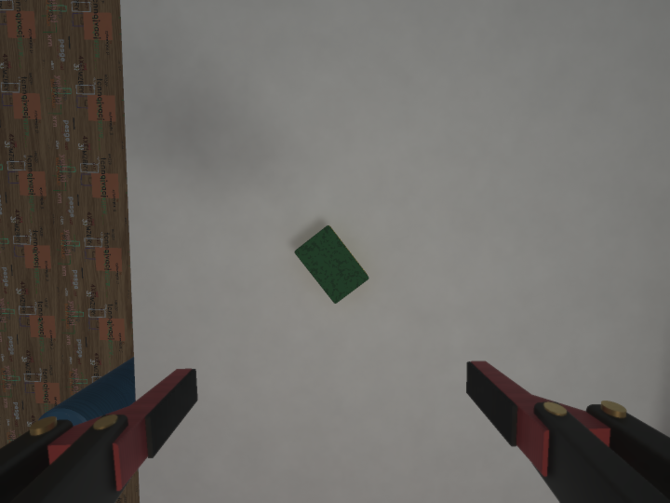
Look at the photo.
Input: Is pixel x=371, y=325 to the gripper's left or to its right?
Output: From what I can see, right.
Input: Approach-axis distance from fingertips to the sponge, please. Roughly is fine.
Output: 26 cm in the pointing direction.
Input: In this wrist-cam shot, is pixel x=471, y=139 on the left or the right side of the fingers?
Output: Right, that's it.
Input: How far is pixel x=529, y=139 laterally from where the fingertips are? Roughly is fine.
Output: For pixel x=529, y=139: 27 cm right.
